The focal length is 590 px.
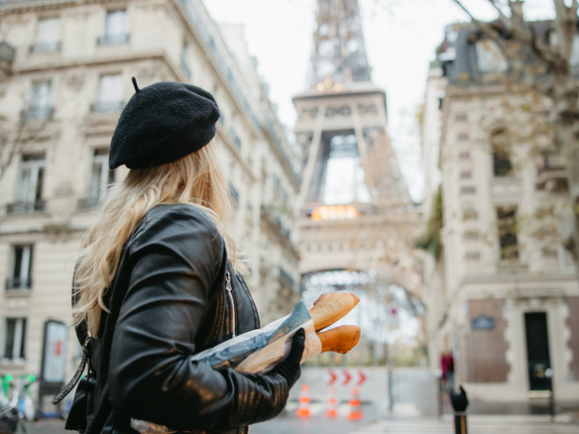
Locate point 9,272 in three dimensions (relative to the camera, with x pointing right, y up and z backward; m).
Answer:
(-9.30, -1.86, -19.73)

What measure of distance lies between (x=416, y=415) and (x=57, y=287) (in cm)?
1204

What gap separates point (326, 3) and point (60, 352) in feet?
197

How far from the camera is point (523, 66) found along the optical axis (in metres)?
13.3

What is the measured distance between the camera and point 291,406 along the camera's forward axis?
15800 mm

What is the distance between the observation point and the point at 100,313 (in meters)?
1.56

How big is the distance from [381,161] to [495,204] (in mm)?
13025

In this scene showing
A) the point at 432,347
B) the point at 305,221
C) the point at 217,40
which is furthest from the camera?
the point at 305,221

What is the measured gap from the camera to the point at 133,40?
789 inches

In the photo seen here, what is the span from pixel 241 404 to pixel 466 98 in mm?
19988

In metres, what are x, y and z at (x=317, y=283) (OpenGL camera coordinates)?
(2.86, -6.75, -59.17)

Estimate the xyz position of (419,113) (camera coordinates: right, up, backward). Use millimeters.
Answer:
(7811, 6204, -34937)

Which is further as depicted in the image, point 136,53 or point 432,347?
point 432,347

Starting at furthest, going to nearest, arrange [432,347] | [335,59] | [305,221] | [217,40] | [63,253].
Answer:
[335,59], [305,221], [432,347], [217,40], [63,253]

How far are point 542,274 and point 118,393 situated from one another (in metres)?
20.1

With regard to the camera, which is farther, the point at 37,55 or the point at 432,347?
the point at 432,347

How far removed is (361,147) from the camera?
53723 millimetres

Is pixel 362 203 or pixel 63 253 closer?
pixel 63 253

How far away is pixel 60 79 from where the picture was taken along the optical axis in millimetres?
20600

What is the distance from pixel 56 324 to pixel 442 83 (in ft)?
91.4

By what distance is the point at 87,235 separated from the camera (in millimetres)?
1820

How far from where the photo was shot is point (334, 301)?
1.58 meters

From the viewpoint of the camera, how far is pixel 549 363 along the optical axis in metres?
19.3
